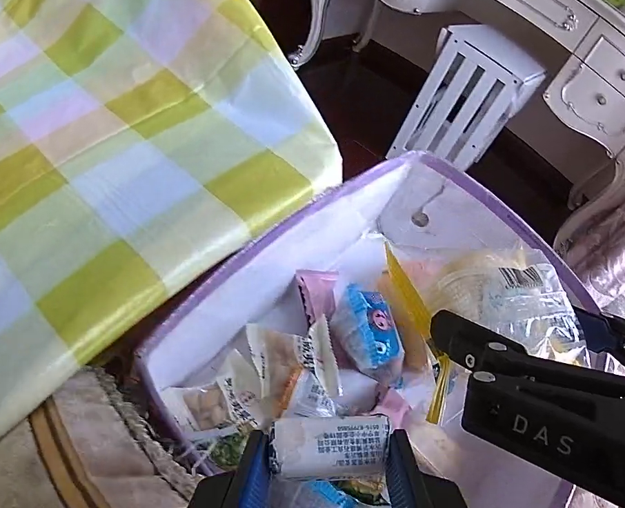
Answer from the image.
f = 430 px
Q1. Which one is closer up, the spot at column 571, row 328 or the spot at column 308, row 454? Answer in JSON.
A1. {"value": "spot at column 308, row 454"}

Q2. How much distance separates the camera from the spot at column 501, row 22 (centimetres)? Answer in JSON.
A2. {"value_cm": 123.4}

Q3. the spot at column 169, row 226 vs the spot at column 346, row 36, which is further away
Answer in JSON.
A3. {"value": "spot at column 346, row 36"}

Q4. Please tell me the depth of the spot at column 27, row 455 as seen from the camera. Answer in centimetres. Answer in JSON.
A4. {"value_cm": 12.6}

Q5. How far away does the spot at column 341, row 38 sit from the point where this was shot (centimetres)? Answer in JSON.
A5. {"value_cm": 169.4}

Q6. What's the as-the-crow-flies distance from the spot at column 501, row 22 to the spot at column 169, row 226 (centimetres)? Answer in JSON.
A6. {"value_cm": 149.6}

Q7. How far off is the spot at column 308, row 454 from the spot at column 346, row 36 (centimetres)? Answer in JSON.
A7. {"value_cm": 191.8}

